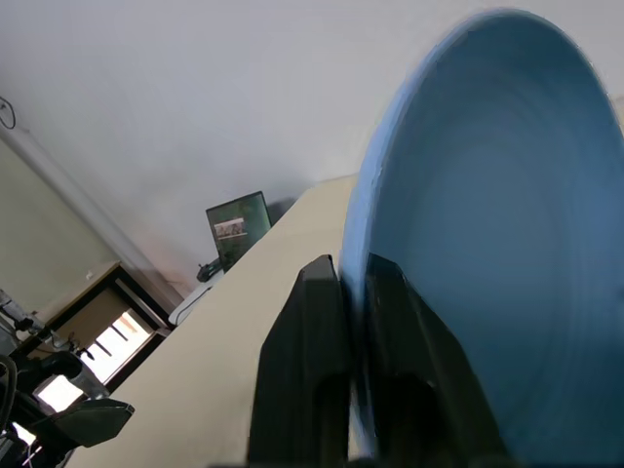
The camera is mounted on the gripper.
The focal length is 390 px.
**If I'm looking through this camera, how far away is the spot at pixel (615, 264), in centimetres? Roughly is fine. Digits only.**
17

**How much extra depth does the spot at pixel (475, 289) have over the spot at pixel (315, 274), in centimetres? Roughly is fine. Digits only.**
6

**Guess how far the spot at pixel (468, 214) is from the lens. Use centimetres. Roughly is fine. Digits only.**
14

